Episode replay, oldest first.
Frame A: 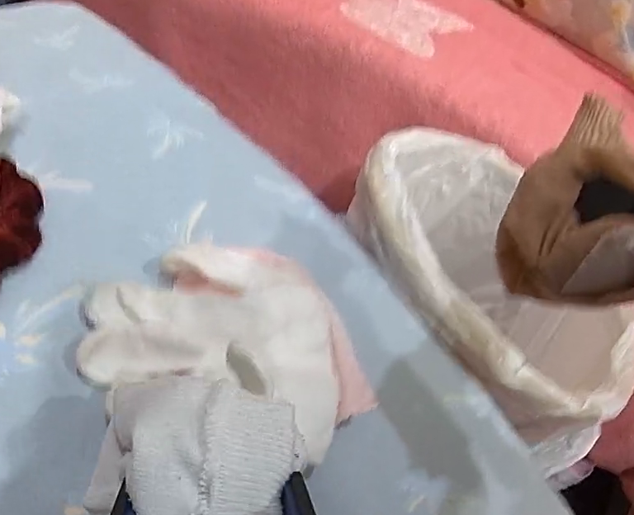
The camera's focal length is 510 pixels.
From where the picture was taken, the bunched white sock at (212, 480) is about 9.9 centimetres away.
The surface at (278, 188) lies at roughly 30.5 centimetres from the camera.
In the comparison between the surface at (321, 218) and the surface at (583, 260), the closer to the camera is the surface at (583, 260).
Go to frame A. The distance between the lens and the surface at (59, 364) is 18.1 centimetres.
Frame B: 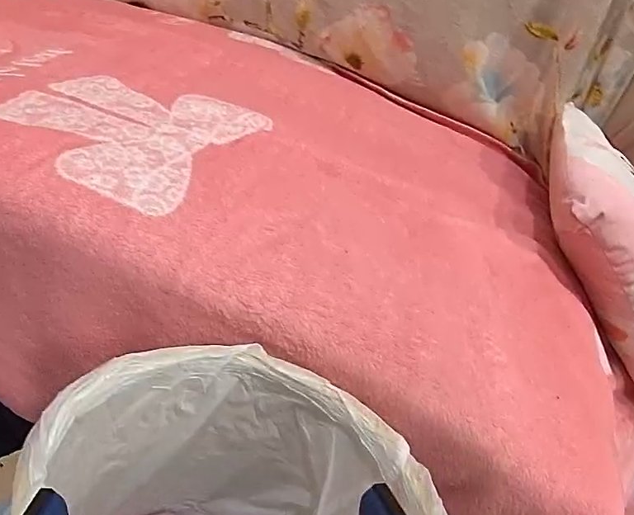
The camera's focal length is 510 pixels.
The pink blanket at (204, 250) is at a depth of 34.3 centimetres.
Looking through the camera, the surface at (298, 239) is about 40.3 centimetres away.
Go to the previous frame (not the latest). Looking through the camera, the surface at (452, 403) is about 24.0 centimetres away.
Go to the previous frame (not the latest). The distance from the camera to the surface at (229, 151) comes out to 31.5 centimetres.
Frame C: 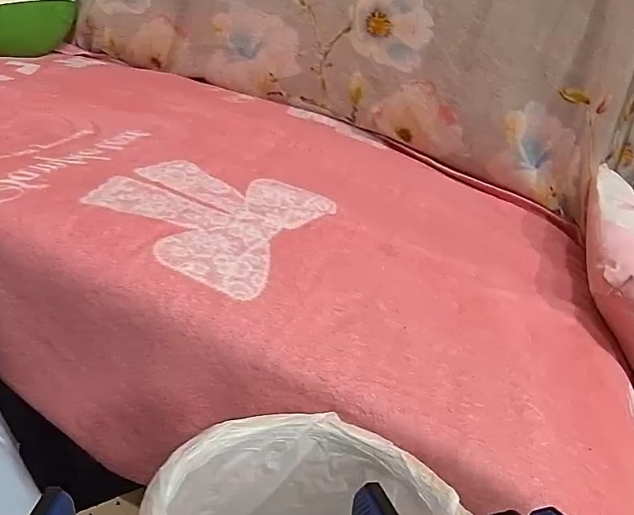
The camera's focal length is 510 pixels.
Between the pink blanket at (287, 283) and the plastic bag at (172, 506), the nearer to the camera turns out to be the plastic bag.
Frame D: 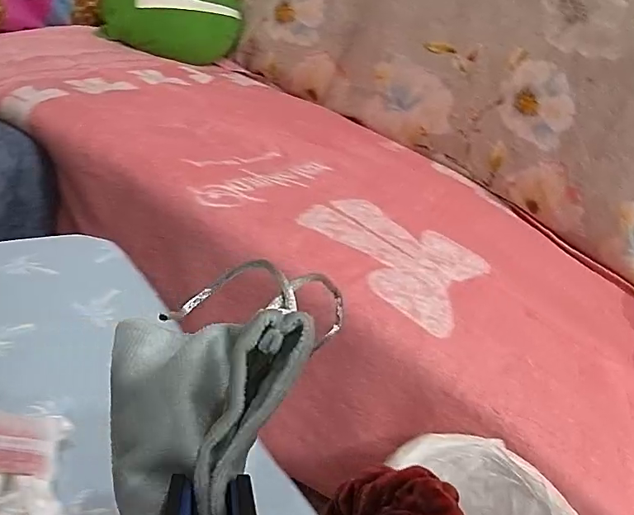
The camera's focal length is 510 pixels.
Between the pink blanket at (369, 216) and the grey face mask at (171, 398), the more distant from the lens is the pink blanket.
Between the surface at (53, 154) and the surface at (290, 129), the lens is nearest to the surface at (53, 154).
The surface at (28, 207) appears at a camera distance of 66.5 centimetres.
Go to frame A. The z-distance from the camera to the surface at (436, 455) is 21.7 centimetres.
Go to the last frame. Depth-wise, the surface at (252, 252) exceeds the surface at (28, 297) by 14.0 centimetres.
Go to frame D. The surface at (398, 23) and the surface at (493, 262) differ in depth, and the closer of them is the surface at (493, 262).
